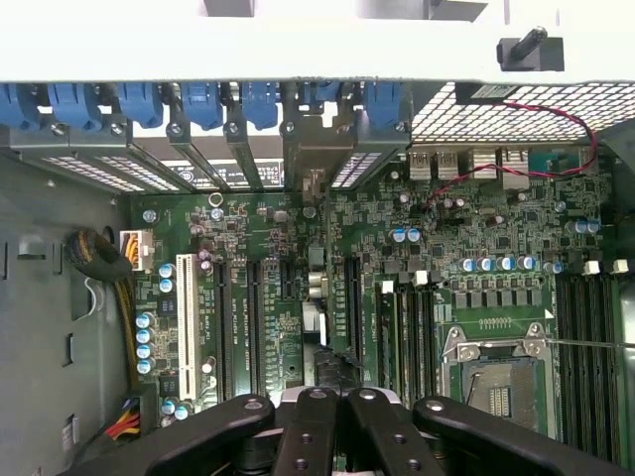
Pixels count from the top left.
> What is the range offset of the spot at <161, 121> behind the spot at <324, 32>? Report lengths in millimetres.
32
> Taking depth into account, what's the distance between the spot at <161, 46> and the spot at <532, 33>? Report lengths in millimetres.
98
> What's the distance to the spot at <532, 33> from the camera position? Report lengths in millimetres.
104
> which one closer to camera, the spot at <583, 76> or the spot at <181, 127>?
spot at <583, 76>
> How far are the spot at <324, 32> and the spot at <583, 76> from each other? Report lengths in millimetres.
74
